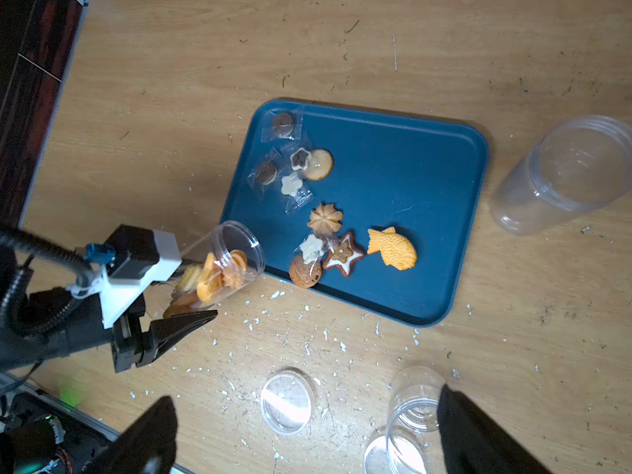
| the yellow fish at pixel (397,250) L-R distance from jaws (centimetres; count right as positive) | +10 |
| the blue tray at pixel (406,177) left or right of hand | right |
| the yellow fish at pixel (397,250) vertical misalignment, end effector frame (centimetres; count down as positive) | +7 |
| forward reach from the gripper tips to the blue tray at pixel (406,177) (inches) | 11 |
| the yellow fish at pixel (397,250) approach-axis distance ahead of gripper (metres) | 0.23 |
